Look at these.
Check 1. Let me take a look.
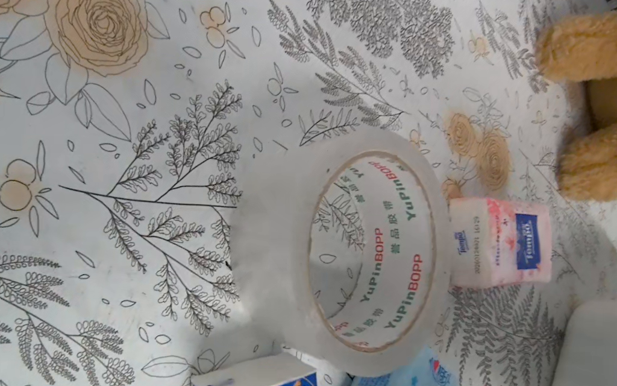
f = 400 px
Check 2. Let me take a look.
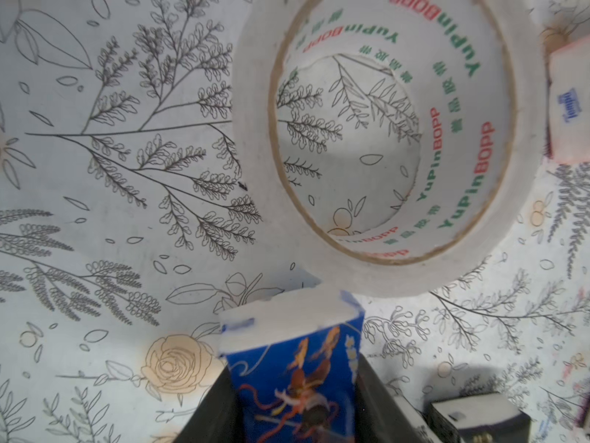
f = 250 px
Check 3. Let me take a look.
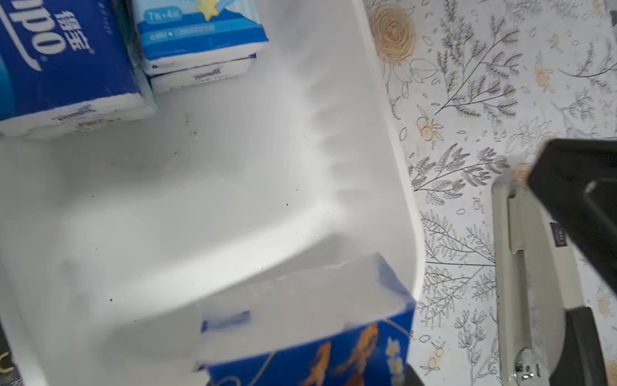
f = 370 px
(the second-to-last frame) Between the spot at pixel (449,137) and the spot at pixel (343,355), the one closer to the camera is the spot at pixel (343,355).
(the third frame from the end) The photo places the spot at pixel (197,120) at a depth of 17.7 centimeters.
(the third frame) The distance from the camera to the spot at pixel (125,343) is 18.3 centimeters.
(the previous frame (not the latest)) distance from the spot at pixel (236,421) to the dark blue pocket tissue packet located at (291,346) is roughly 2.5 centimeters
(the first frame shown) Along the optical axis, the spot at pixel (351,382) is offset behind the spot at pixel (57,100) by 9.2 centimeters.
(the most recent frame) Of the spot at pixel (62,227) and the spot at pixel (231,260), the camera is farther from the spot at pixel (231,260).
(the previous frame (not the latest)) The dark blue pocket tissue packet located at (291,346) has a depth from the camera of 7.0 centimeters.
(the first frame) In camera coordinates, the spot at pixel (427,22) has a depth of 28.8 centimeters.
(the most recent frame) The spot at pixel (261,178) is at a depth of 21.3 centimeters.
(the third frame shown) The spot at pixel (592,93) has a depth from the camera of 35.7 centimeters.
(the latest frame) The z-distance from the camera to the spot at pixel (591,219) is 10.4 centimeters.
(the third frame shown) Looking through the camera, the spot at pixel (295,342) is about 7.1 centimeters away.
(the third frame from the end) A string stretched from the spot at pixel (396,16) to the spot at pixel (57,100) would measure 20.5 centimeters.
